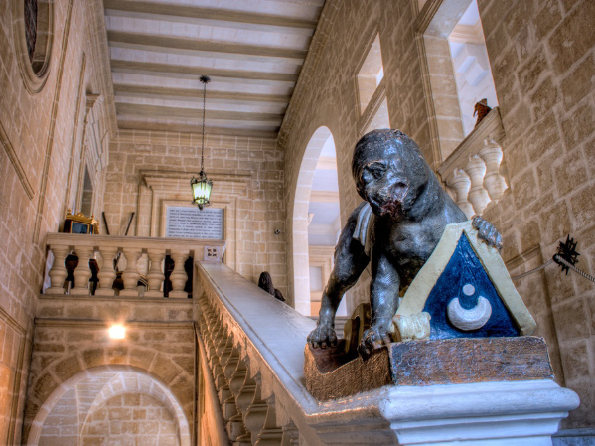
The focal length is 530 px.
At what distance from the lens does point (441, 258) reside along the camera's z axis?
3.29 ft

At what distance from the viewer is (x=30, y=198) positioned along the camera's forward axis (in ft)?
16.1

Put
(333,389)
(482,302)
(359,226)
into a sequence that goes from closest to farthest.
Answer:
(482,302)
(333,389)
(359,226)

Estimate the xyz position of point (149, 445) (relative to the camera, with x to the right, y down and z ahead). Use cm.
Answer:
(-233, 350, 830)

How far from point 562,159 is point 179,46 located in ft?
23.7

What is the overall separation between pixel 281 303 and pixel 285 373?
4.74ft

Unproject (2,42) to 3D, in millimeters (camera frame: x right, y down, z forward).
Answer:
(-2137, -1310, 3808)

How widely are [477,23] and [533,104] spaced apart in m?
5.93

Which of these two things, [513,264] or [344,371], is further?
[513,264]

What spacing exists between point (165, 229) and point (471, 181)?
761 centimetres

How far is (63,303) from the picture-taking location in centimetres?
539

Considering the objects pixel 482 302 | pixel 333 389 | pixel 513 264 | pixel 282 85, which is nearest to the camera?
pixel 482 302

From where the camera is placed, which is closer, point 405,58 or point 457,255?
point 457,255

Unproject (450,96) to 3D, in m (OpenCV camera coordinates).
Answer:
(1.48, -1.22, 5.19)

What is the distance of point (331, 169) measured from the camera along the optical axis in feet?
42.4

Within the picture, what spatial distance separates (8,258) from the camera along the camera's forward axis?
166 inches

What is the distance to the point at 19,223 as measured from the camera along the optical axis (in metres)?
4.54

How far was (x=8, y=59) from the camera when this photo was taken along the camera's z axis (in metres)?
3.93

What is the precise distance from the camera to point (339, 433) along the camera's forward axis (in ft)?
3.45

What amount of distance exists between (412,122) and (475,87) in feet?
17.6

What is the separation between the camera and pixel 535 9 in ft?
11.5

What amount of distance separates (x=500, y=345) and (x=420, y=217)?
0.38 meters

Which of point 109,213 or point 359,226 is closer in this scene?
point 359,226
